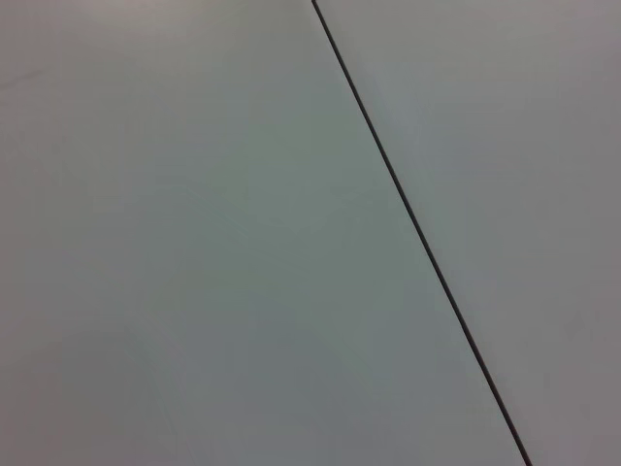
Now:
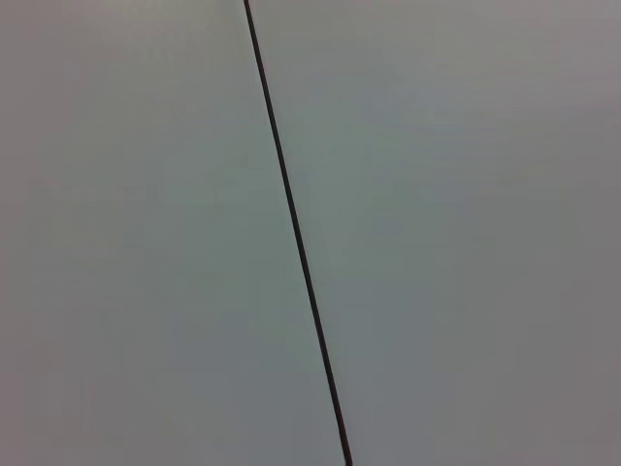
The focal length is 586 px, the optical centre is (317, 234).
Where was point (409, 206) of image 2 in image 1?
[487, 151]
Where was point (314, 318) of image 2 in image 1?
[429, 250]
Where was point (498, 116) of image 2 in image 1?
[546, 64]
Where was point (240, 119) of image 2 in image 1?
[339, 111]
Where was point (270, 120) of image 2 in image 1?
[362, 107]
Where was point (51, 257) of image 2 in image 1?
[229, 239]
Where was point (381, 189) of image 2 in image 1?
[461, 142]
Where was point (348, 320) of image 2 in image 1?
[456, 247]
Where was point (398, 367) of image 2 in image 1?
[502, 275]
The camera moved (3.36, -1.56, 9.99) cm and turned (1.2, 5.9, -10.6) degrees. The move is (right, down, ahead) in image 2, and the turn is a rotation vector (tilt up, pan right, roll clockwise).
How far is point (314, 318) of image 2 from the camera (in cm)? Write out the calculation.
Match in image 1: (429, 250)
Lens distortion: small
Without the rotation = (429, 250) rotated by (-1.2, -5.9, 10.6) degrees = (362, 276)
Shift in x = 362 - 314 = 48 px
Pixels from centre = 362 - 317 = 45 px
Depth = (focal length * move right - pixels from centre * move ahead) / shift = (586 * 3.36 - 45 * 9.99) / 48 = (1968.96 - 449.55) / 48 = 1519.41 / 48 = 31.7 cm
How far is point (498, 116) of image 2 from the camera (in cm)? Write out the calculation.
Match in image 1: (546, 64)
Lens distortion: small
Without the rotation = (546, 64) rotated by (-1.2, -5.9, 10.6) degrees = (503, 121)
Shift in x = 503 - 498 = 5 px, too small to triangulate
Depth ≈ 38.3 cm
